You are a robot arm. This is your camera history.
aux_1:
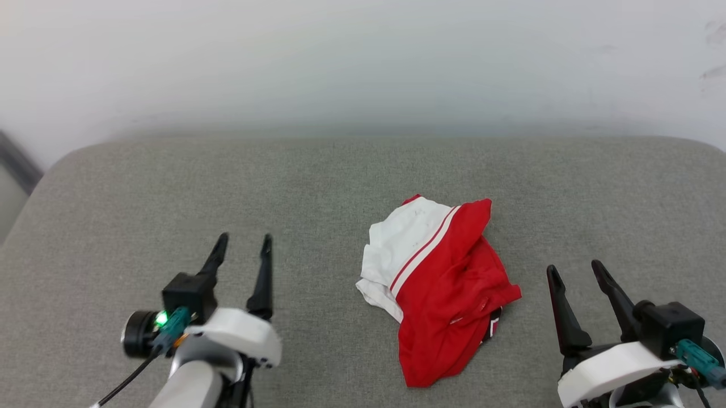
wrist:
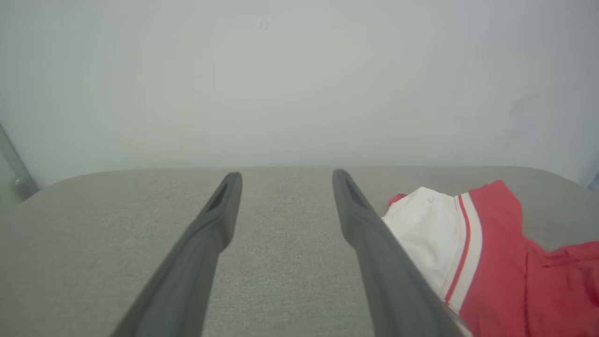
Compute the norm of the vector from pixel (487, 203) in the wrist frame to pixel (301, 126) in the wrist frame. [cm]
41.5 cm
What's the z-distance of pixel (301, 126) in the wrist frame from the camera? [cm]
58.4 cm
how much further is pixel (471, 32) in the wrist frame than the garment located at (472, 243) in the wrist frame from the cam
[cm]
30.9 cm
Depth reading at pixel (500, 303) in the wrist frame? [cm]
17.2 cm
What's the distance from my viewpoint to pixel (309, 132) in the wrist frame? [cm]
59.3 cm
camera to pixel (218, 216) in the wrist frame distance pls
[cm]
7.9 cm
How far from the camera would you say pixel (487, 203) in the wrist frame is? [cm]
24.7 cm
